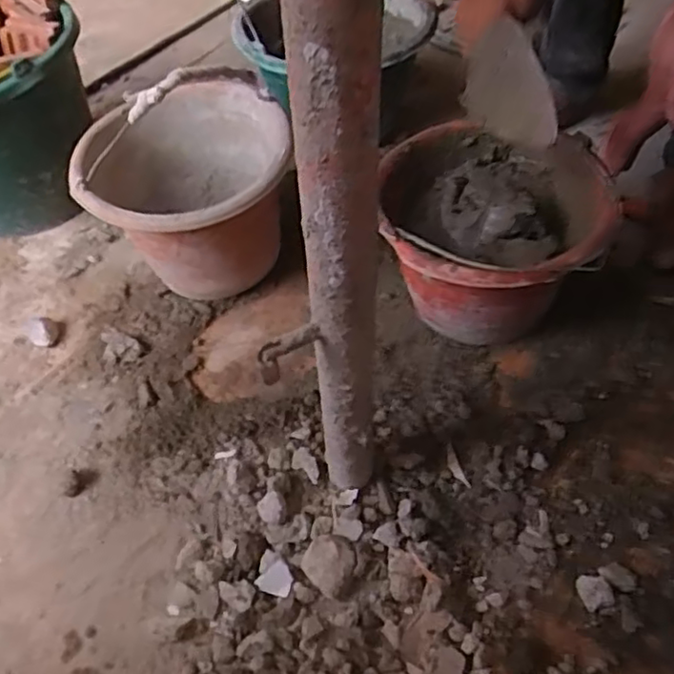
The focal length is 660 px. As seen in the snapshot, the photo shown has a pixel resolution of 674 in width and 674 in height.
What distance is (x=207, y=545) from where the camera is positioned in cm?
60.8

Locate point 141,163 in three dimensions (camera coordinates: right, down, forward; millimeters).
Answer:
(-245, -218, 822)

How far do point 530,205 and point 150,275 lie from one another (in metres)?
0.477

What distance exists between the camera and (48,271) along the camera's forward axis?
2.819 feet

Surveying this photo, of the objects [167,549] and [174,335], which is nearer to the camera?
[167,549]

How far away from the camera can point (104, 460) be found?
0.679 metres

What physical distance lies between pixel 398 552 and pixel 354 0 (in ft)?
1.527

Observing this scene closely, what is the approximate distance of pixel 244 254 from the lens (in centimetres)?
74.6

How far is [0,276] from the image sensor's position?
864 millimetres

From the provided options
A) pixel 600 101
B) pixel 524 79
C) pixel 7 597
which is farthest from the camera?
pixel 600 101

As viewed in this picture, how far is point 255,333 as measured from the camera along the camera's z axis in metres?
0.781

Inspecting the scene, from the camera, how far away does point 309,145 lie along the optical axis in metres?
0.316

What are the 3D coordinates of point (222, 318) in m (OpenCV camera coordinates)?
(-0.137, -0.022, 0.786)

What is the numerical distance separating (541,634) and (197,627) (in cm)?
28.9

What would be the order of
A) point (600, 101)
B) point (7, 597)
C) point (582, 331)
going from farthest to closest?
point (600, 101), point (582, 331), point (7, 597)

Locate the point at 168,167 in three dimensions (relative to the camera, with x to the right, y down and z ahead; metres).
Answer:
(-0.211, -0.212, 0.821)

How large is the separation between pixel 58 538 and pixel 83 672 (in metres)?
0.131

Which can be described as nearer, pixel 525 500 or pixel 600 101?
pixel 525 500

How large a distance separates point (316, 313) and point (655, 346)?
1.488 ft

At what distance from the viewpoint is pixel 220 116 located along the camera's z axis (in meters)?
0.798

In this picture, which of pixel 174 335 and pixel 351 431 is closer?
pixel 351 431

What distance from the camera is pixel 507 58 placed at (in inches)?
21.72

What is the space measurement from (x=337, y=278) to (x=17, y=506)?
46.3 cm
